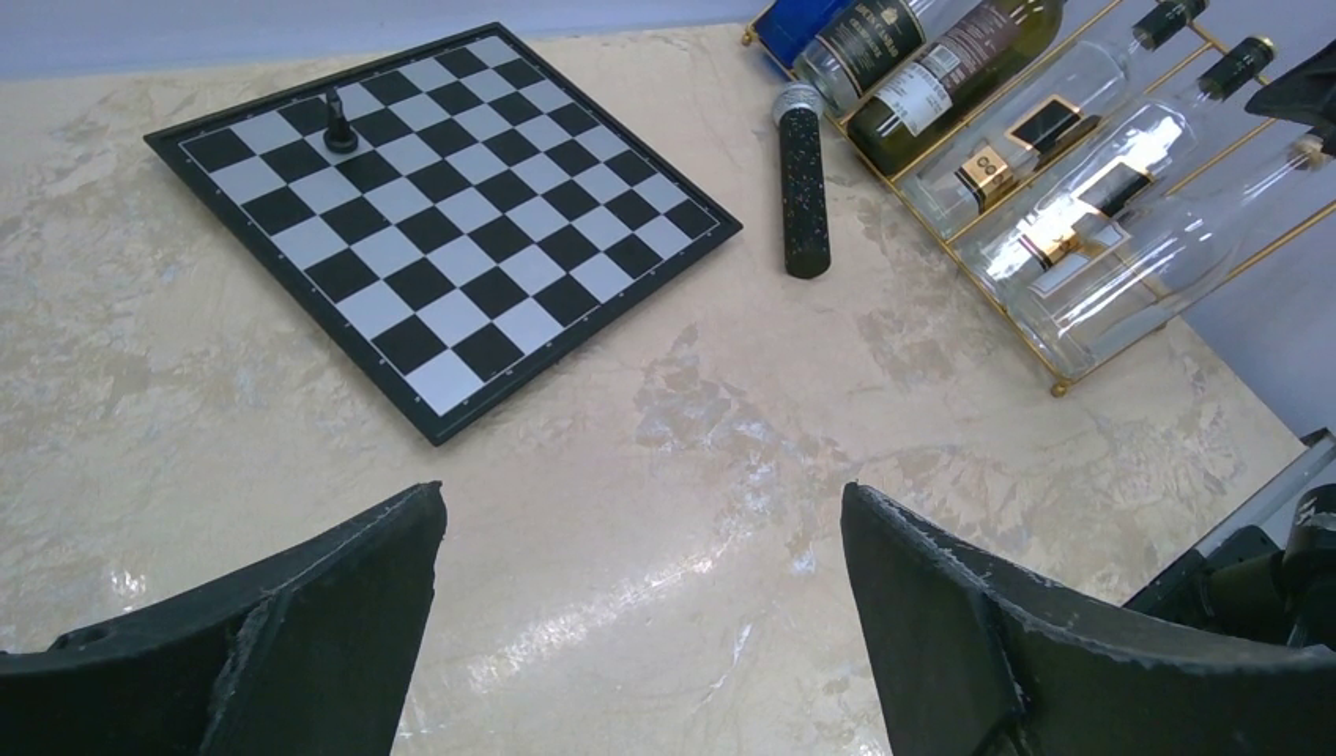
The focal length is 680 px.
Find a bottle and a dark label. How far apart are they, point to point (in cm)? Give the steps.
Bottle: at (961, 71), depth: about 61.9 cm
Dark label: at (870, 35), depth: about 64.6 cm
Difference across the image: about 9.0 cm
Depth difference = 64.6 - 61.9 = 2.7 cm
Distance = sqrt(difference across the image^2 + depth difference^2) = sqrt(9.0^2 + 2.7^2) = 9.4 cm
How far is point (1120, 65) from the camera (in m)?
0.58
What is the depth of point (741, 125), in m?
0.69
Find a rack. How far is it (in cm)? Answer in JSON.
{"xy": [1209, 38], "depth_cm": 57.8}
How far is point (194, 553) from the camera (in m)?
0.36
